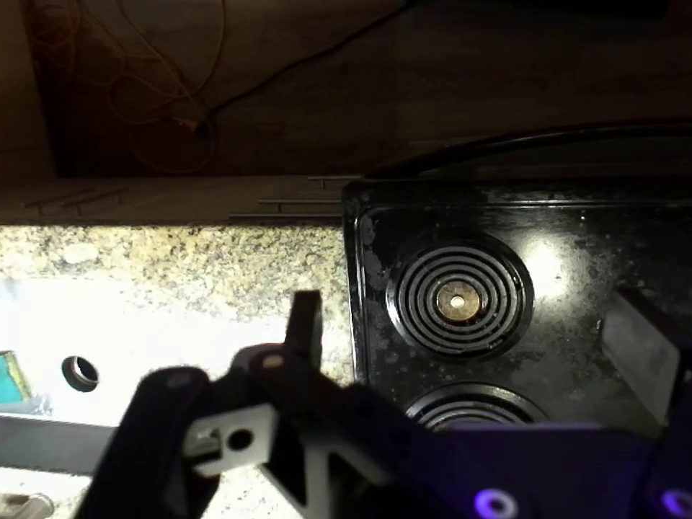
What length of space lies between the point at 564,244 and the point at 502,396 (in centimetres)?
19.8

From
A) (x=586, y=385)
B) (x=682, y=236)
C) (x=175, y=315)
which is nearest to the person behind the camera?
(x=682, y=236)

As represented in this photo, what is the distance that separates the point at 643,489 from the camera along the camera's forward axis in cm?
7.6

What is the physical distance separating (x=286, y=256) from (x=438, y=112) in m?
0.642

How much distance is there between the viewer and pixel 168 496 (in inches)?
3.15

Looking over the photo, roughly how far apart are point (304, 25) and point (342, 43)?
0.320 ft

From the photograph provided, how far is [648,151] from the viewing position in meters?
0.577

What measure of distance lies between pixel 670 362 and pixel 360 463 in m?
0.087

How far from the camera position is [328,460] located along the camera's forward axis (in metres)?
0.095

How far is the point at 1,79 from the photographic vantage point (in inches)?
51.40

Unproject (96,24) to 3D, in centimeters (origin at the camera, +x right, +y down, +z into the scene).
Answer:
(-62.1, -58.8, 135.4)

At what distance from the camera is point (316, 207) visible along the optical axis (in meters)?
0.791

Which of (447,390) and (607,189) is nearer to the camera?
(607,189)

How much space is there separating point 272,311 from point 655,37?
91.5 cm

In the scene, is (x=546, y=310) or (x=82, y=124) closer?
(x=546, y=310)

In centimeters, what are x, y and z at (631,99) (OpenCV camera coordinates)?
(58.2, -32.6, 105.4)

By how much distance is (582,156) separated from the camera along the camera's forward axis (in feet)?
1.936

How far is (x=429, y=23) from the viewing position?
1.126 metres

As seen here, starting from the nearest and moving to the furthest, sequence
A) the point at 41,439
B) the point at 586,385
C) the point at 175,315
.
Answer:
the point at 586,385 < the point at 175,315 < the point at 41,439

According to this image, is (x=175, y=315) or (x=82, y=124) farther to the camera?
(x=82, y=124)

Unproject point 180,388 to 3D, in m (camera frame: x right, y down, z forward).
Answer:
(-0.032, 0.025, 0.105)

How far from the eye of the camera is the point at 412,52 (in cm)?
115.3

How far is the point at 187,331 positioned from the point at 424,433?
2.435 ft
